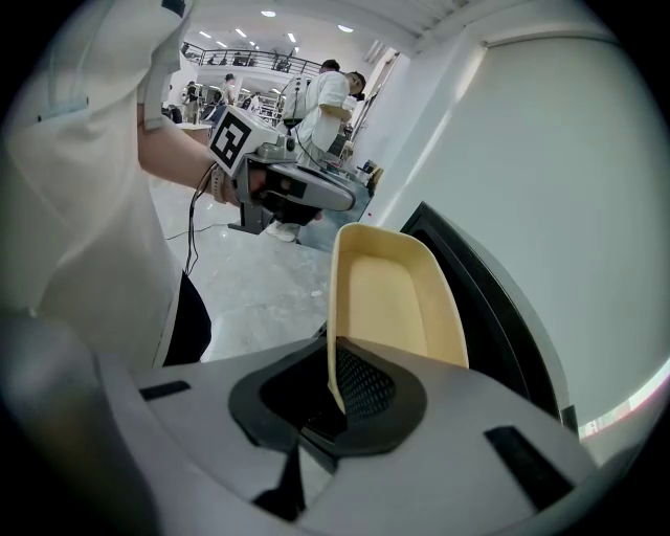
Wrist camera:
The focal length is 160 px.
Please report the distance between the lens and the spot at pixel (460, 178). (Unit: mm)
Its depth is about 737 mm.

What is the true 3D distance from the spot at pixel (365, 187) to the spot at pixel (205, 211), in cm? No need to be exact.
Roughly 172 cm.

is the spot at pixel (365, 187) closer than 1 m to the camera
no

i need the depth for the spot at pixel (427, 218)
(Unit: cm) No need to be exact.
Its depth is about 23 cm.

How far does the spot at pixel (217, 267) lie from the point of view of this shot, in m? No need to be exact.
That's 1.09 m.

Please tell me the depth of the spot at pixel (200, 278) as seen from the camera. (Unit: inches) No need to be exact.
38 in or so.

